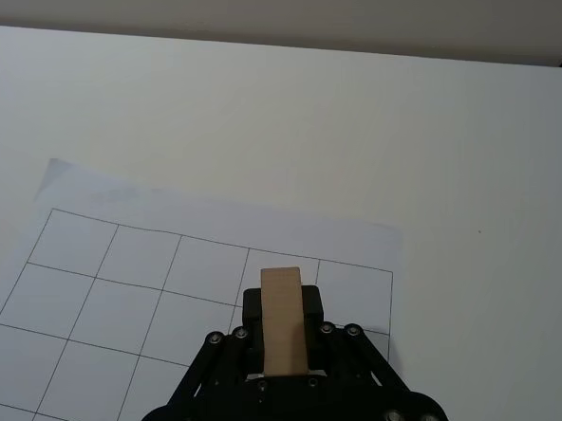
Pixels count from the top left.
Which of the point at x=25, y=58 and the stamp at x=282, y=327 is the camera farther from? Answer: the point at x=25, y=58
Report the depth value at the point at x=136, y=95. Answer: roughly 0.253 meters
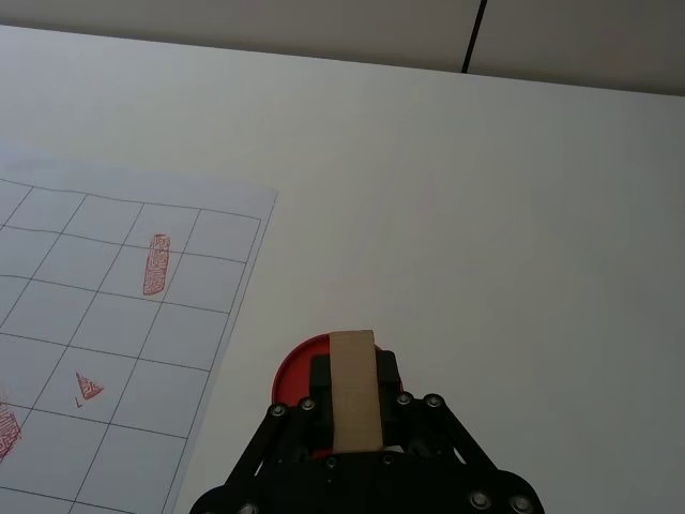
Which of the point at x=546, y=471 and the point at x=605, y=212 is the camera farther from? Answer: the point at x=605, y=212
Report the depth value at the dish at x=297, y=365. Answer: roughly 0.222 meters
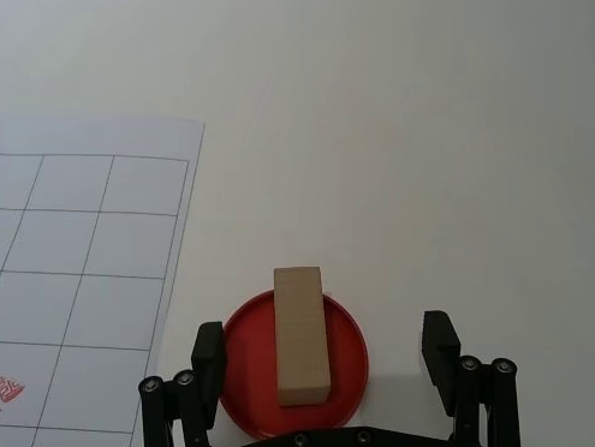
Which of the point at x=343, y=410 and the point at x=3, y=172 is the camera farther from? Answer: the point at x=3, y=172
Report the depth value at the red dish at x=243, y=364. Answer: roughly 0.202 meters
